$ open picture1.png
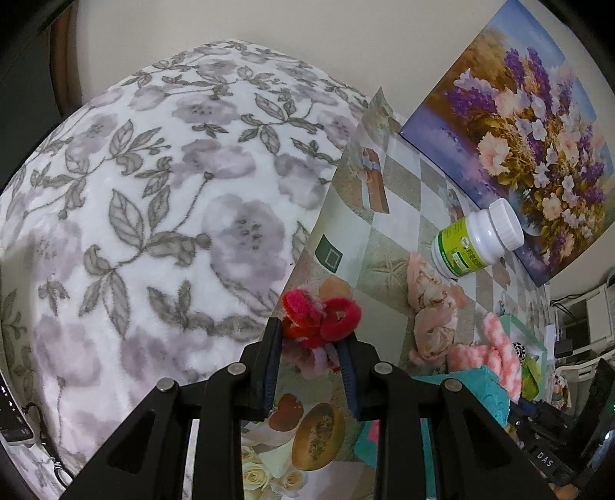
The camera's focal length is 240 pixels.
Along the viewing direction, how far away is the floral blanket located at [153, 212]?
Around 142mm
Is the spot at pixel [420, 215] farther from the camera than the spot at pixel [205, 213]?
Yes
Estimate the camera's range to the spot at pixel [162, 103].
Around 177mm
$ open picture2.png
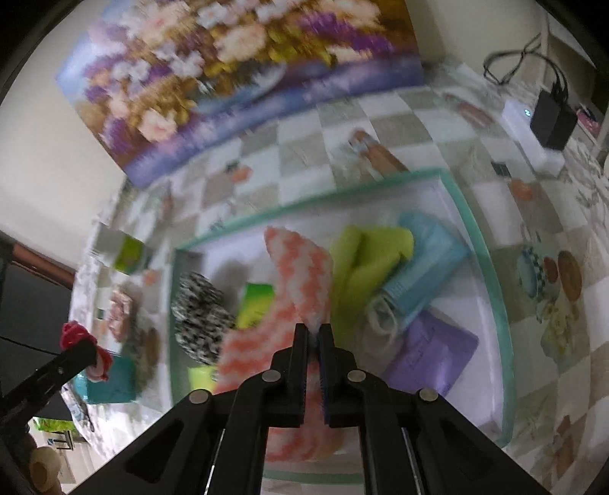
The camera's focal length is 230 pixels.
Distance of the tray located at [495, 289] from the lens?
Around 128mm
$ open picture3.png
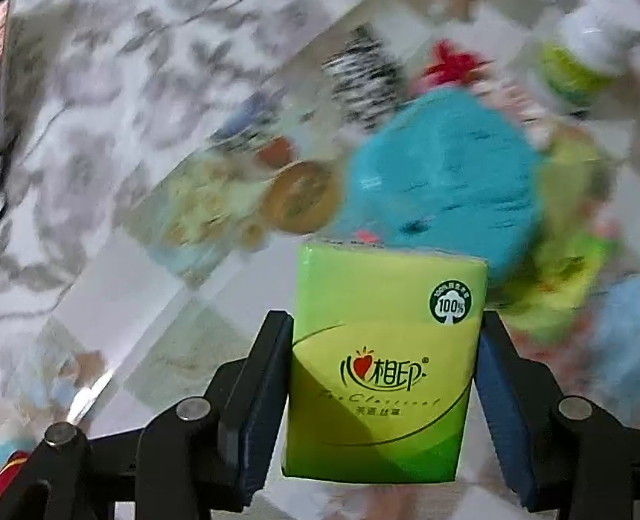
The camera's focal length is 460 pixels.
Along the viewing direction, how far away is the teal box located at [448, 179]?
Around 180mm
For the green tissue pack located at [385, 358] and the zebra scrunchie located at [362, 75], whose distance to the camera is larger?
The zebra scrunchie
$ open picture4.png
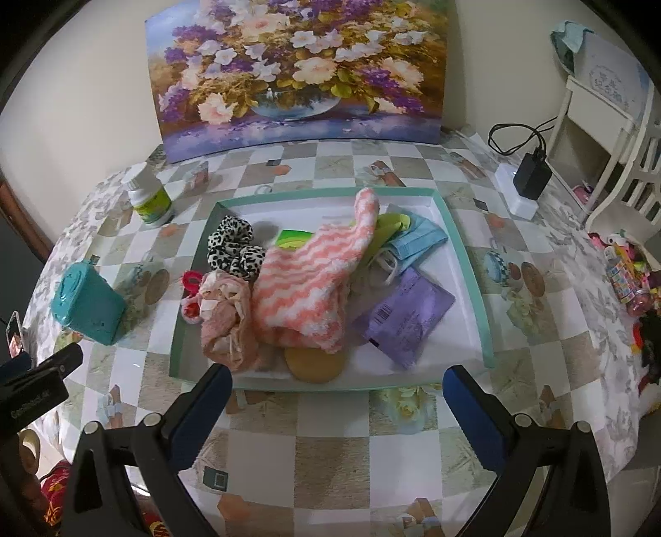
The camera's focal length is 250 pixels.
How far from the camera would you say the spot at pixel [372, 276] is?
Around 254mm
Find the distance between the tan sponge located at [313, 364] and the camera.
Around 215mm
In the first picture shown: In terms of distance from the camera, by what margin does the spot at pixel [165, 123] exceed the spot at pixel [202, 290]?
Around 30mm
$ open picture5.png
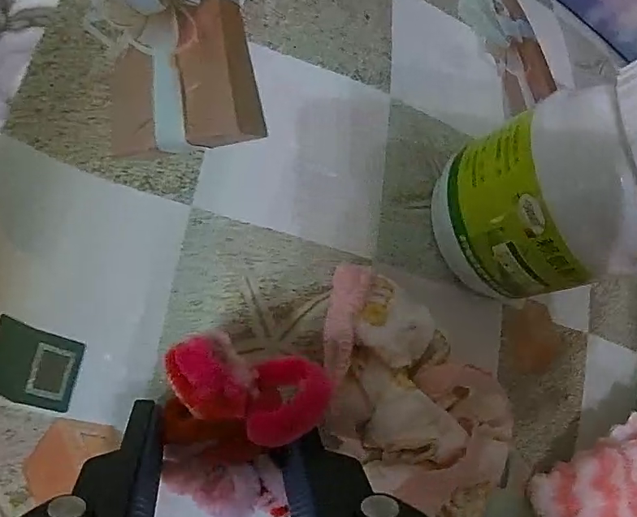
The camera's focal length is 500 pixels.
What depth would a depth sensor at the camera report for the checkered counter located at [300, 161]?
Around 160mm
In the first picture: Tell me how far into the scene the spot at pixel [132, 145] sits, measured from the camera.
Around 150mm
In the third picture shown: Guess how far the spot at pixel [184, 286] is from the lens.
Around 244mm
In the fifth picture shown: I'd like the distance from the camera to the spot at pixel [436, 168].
Around 187mm
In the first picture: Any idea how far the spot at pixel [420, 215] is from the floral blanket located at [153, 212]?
Around 273mm
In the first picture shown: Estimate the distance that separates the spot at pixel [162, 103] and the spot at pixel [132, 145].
Around 74mm
